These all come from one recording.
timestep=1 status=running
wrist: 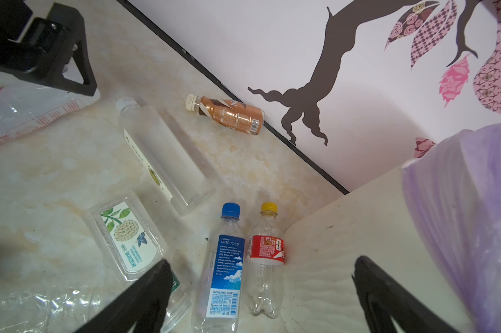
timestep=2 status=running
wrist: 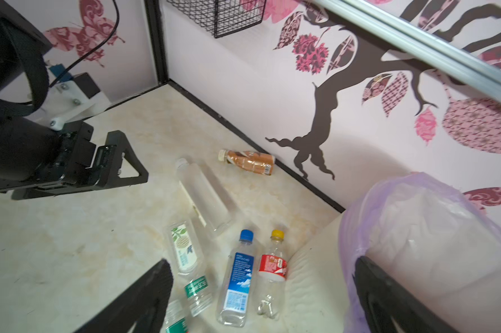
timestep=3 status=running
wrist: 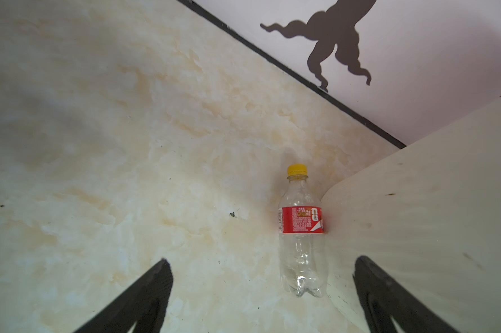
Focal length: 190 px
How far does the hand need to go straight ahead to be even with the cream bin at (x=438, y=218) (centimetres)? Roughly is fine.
4

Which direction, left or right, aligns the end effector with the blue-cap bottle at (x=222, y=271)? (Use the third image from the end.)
left

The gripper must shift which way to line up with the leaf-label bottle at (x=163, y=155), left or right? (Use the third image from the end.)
left

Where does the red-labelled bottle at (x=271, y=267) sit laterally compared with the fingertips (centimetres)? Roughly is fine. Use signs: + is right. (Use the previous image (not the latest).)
+2

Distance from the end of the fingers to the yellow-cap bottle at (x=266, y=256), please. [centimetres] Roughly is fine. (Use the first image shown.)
21

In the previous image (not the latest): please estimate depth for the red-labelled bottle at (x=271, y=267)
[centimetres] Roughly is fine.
39

